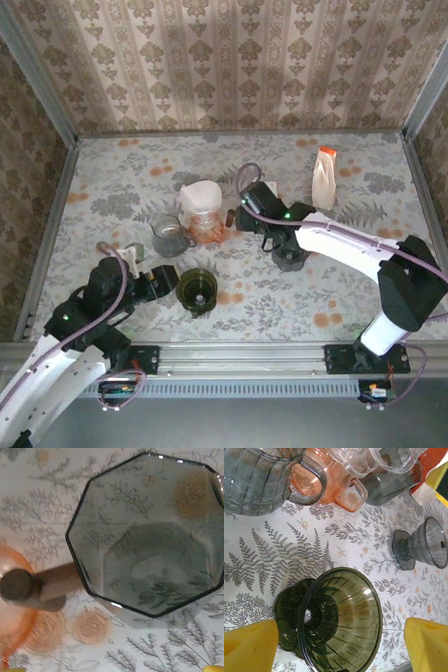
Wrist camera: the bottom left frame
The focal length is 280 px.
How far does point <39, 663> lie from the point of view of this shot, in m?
0.220 m.
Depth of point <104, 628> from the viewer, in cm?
21.9 cm.
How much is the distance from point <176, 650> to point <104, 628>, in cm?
5.8 cm.
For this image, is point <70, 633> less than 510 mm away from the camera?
Yes.
